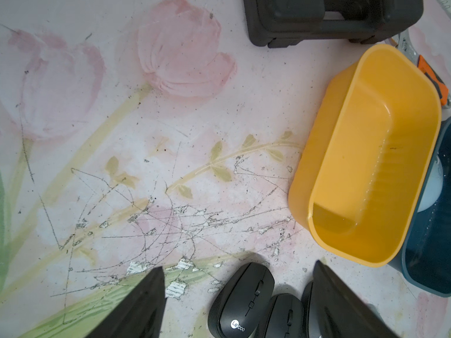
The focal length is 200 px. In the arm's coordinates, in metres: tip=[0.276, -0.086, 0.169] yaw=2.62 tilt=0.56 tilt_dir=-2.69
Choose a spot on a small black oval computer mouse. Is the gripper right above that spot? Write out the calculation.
Small black oval computer mouse: at (311, 328)
Spot straight below the gripper: (199, 208)
Gap right in the picture ~ 0.150 m
Gap up in the picture ~ -0.161 m
Picture right, in the arm's axes = (cos(yaw), sin(yaw)) = (cos(2.62), sin(2.62)) = (-0.867, 0.498)
Picture up, in the arm's axes = (-sin(yaw), cos(yaw)) = (-0.498, -0.867)
Move = gap right * picture right + gap up * picture up = 0.150 * (-0.867, 0.498) + (-0.161) * (-0.498, -0.867) = (-0.050, 0.214) m
New position = tip + move = (0.276, -0.086) + (-0.050, 0.214) = (0.226, 0.128) m
Distance to move = sqrt((-0.050)**2 + 0.214**2) = 0.220 m
Lined up (within 0.02 m)? 0.220 >= 0.02, so no
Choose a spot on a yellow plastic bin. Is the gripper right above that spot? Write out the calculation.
Yellow plastic bin: at (354, 191)
Spot straight below the gripper: (199, 208)
Gap right in the picture ~ 0.242 m
Gap up in the picture ~ 0.011 m
Picture right, in the arm's axes = (cos(yaw), sin(yaw)) = (cos(2.62), sin(2.62)) = (-0.867, 0.498)
Picture up, in the arm's axes = (-sin(yaw), cos(yaw)) = (-0.498, -0.867)
Move = gap right * picture right + gap up * picture up = 0.242 * (-0.867, 0.498) + 0.011 * (-0.498, -0.867) = (-0.215, 0.111) m
New position = tip + move = (0.276, -0.086) + (-0.215, 0.111) = (0.061, 0.025) m
Distance to move = sqrt((-0.215)**2 + 0.111**2) = 0.242 m
Lined up (within 0.02 m)? 0.242 >= 0.02, so no
